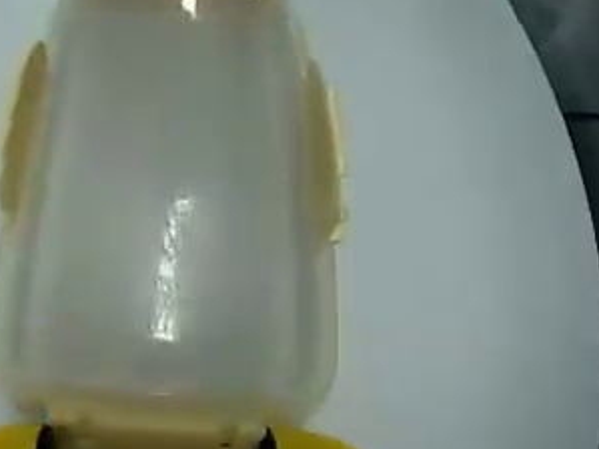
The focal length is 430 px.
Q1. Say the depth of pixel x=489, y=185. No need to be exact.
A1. approximately 19 cm

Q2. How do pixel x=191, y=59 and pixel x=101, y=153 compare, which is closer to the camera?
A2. pixel x=101, y=153

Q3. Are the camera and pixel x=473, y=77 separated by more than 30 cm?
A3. no

